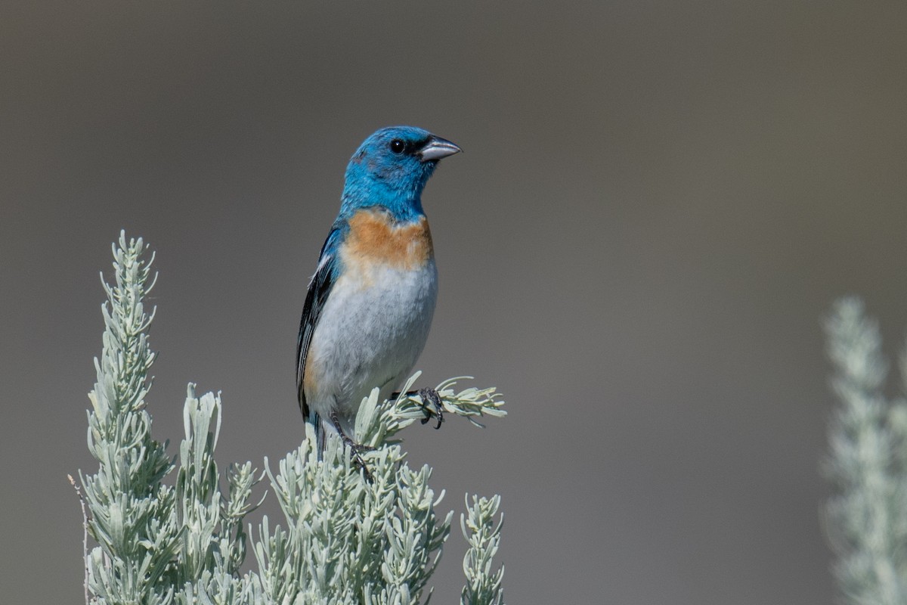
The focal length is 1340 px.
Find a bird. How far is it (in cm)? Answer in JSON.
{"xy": [370, 284], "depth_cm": 46.3}
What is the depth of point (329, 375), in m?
0.47
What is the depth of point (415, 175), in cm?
50.2
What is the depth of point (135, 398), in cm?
28.4
